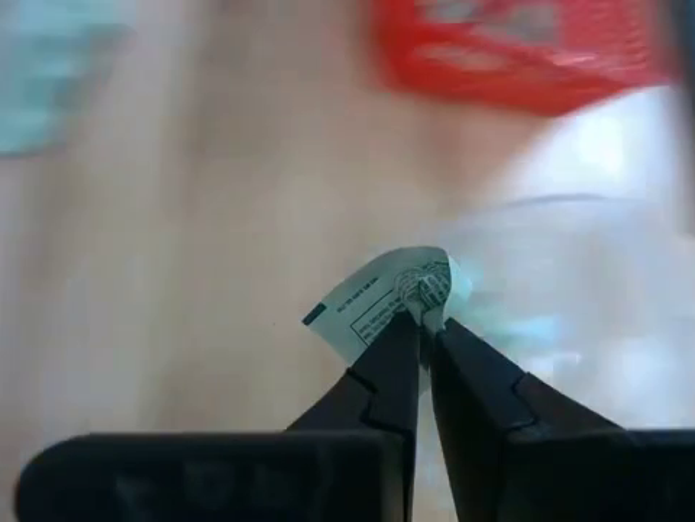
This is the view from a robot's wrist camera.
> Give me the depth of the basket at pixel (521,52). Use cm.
About 20.3 centimeters
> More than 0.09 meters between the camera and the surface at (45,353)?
Yes
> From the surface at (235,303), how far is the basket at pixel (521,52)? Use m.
About 0.162 meters
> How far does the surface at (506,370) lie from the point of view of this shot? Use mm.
About 76 millimeters
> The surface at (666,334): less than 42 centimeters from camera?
Yes
